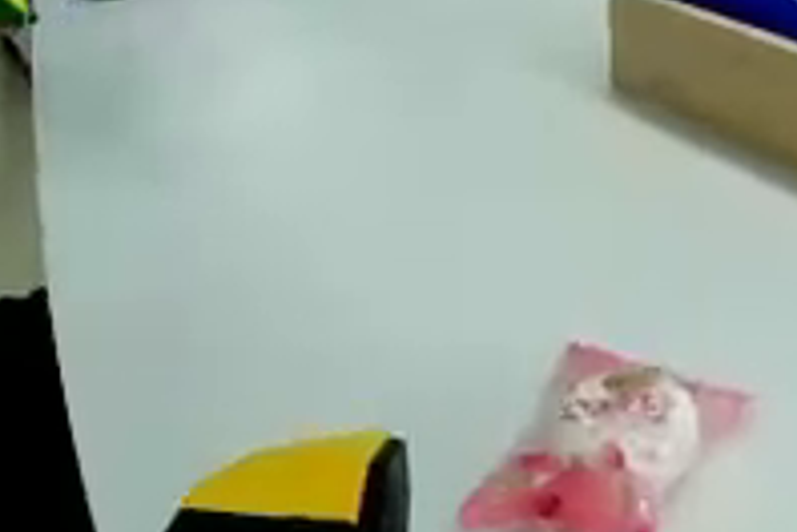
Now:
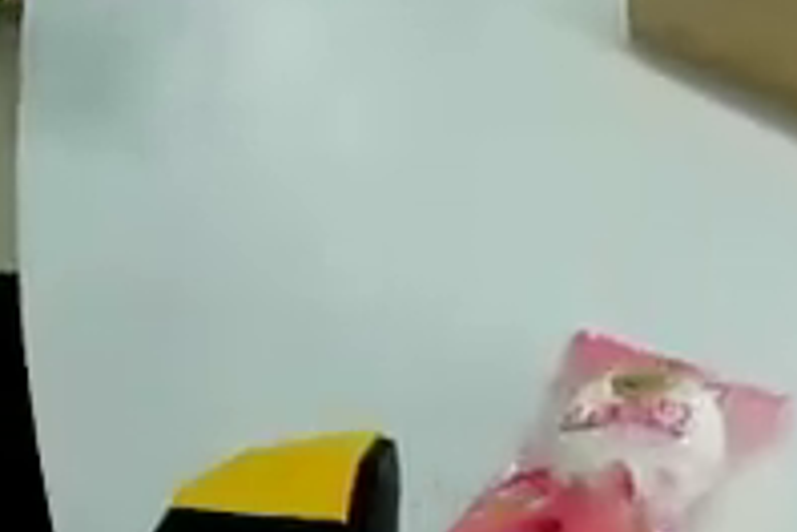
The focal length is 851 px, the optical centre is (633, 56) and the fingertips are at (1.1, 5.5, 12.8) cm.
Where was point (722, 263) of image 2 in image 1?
[696, 287]
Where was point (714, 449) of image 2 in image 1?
[690, 436]
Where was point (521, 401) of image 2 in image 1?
[520, 399]
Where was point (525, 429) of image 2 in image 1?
[523, 424]
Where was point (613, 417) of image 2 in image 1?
[603, 409]
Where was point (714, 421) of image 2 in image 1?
[689, 414]
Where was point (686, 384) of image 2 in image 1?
[666, 383]
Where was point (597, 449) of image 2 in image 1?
[591, 433]
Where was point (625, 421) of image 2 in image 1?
[615, 412]
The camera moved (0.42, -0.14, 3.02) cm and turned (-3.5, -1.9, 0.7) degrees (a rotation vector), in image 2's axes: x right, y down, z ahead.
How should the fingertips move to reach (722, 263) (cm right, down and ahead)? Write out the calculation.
In image 1: (696, 287)
Lens distortion: small
With the camera's turn undone = (696, 287) rotated by (3.5, 1.9, -0.7) degrees = (726, 232)
Parallax in y = 232 - 263 = -31 px
Pixels from centre = 232 - 56 = 176 px
Depth = (focal length * move down - pixels from centre * move ahead) / parallax = (851 * (-0.14) - 176 * 3.02) / (-31) = (-119.14 - 531.52) / (-31) = -650.66 / (-31) = 21.0 cm
Right of the camera ≈ 2.3 cm
Down from the camera ≈ 5.3 cm
Offset = (right, down, depth) - fingertips = (2.3, 5.3, 21.0) - (1.1, 5.5, 12.8) = (1.2, -0.2, 8.2) cm
Between the fingers? no
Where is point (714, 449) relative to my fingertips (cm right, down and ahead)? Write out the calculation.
In image 1: (690, 436)
Lens distortion: large, but it has little effect on this depth
With the camera's turn undone = (690, 436) rotated by (3.5, 1.9, -0.7) degrees = (721, 375)
Parallax in y = 375 - 449 = -74 px
Pixels from centre = 375 - 56 = 319 px
Depth = (focal length * move down - pixels from centre * move ahead) / parallax = (851 * (-0.14) - 319 * 3.02) / (-74) = (-119.14 - 963.38) / (-74) = -1082.52 / (-74) = 14.6 cm
Right of the camera ≈ 1.5 cm
Down from the camera ≈ 7.3 cm
Offset = (right, down, depth) - fingertips = (1.5, 7.3, 14.6) - (1.1, 5.5, 12.8) = (0.4, 1.8, 1.8) cm
Between the fingers? no
